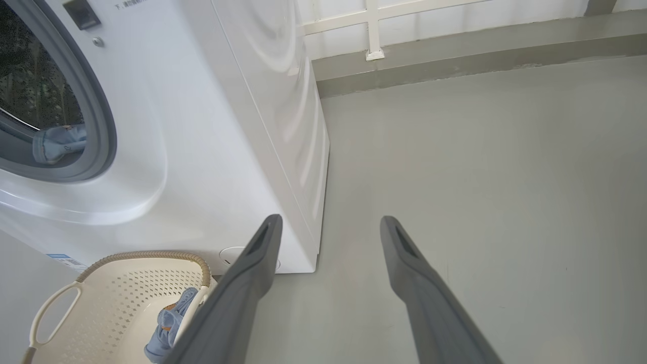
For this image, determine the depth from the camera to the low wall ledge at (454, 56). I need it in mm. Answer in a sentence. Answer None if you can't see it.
The distance between the lens and the low wall ledge at (454, 56) is 858 mm.
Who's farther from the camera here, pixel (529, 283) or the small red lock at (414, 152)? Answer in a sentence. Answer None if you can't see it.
None
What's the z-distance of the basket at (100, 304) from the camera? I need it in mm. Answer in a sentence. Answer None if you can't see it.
In this image, the depth of the basket at (100, 304) is roughly 442 mm.
